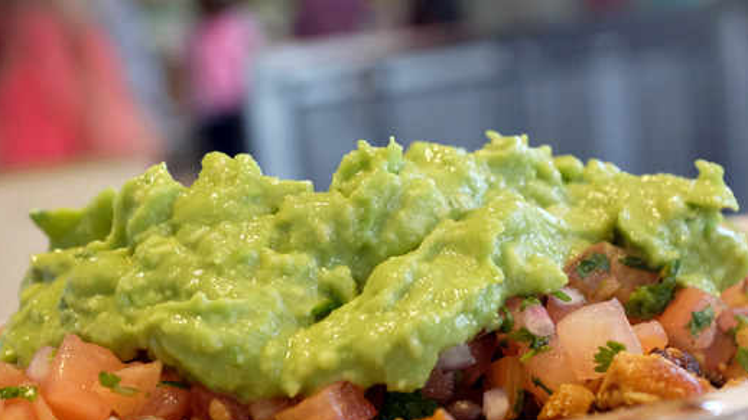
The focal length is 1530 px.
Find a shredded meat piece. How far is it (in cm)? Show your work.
Position in the image: (646, 381)
Edges: (599, 386), (703, 378)
Size in pixels = sqrt((703 - 599)^2 + (386 - 378)^2) = 104 px
Physical size ≈ 1.4 cm
Depth = focal length * physical size / size in pixels = 1530 * 1.4 / 104 = 20.6 cm
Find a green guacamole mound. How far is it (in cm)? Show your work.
Position in the image: (351, 260)
Edges: (22, 300), (732, 208)
Size in pixels = sqrt((732 - 22)^2 + (300 - 208)^2) = 716 px
Physical size ≈ 10.4 cm
Depth = focal length * physical size / size in pixels = 1530 * 10.4 / 716 = 22.2 cm
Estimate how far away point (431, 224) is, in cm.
22.6
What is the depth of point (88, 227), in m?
0.25
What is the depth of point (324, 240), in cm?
22.1
